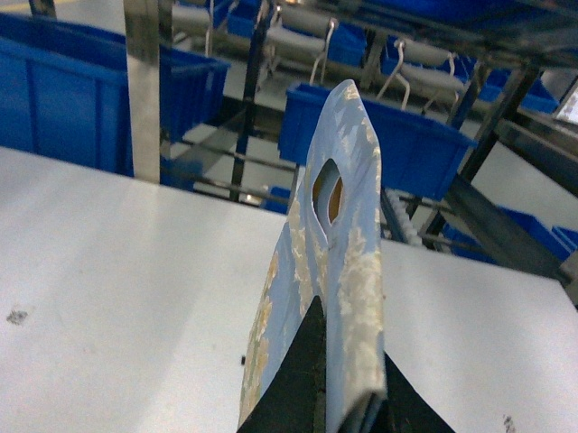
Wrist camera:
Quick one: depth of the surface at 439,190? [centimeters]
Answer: 94.2 centimeters.
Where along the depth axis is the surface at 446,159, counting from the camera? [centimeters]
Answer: 89.8 centimeters.
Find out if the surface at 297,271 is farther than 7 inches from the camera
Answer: No.
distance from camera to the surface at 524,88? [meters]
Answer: 0.986 meters.
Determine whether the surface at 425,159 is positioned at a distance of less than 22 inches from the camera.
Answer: No.
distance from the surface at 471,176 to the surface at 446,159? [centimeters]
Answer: 32.8 centimeters.
